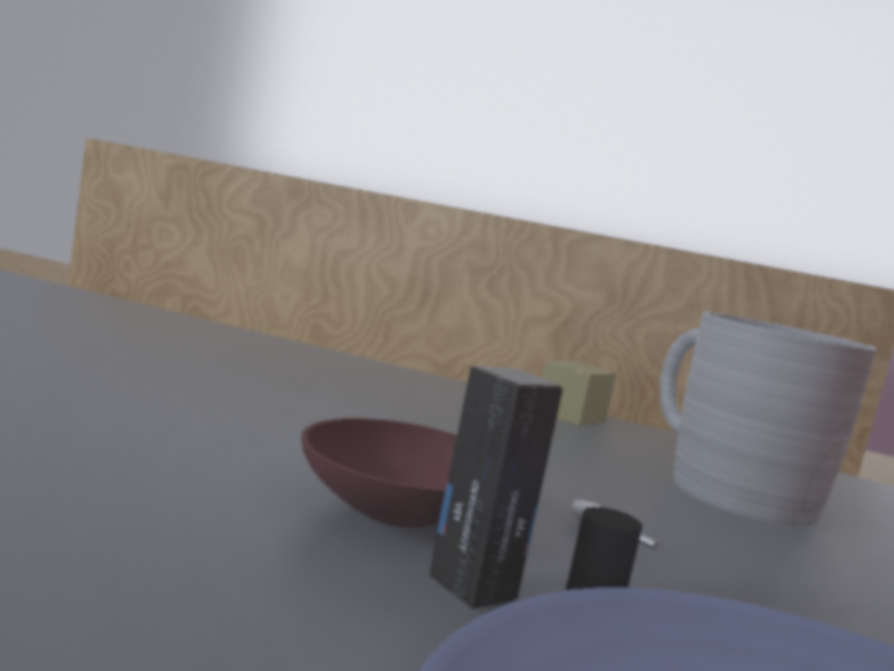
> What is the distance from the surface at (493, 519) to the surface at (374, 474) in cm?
10.7
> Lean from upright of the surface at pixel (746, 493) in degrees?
8
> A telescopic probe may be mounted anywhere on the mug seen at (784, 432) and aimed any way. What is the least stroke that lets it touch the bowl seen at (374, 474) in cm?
14.2
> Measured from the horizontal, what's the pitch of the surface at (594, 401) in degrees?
89
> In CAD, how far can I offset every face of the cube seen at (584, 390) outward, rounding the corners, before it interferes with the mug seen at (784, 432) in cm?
5.1
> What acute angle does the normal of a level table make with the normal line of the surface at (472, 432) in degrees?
90
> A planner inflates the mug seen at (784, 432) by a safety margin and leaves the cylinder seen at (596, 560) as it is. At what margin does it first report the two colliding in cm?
16.2
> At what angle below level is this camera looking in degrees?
8
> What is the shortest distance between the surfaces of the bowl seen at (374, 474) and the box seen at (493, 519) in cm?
0.9
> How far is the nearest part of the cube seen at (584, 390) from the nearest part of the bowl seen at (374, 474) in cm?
20.7
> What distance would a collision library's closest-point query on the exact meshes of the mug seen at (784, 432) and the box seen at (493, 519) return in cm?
18.7
